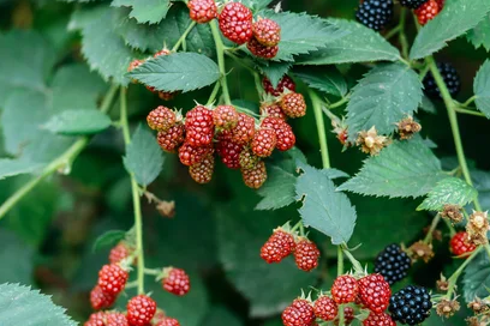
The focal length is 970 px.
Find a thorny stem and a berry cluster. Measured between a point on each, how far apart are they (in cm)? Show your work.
Thorny stem: pixel (133, 192), depth: about 51.0 cm
Berry cluster: pixel (136, 311), depth: about 47.2 cm
Offset in the image plane: about 5.8 cm
Depth offset = 51.0 - 47.2 = 3.8 cm
Straight-line distance = sqrt(offset in the image plane^2 + depth offset^2) = sqrt(5.8^2 + 3.8^2) = 6.9 cm
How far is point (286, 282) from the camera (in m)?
0.61
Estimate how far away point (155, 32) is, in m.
0.50
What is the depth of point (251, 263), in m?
0.63
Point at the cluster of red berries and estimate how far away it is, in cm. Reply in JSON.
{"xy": [229, 134], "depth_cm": 45.2}
